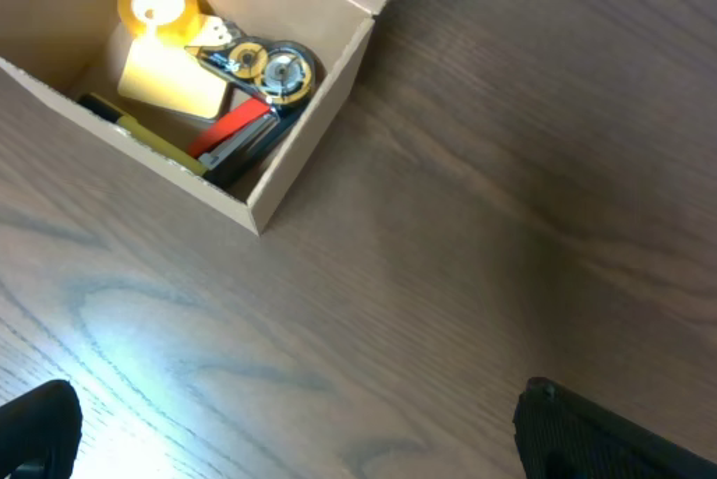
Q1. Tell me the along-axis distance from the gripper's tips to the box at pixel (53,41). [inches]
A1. 10.2 in.

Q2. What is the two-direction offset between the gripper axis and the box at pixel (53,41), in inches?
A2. 6.4 in to the left; 2.9 in up.

